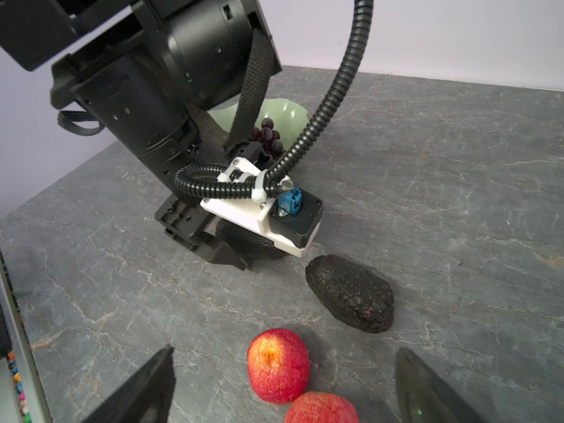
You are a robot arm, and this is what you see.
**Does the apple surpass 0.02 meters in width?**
yes

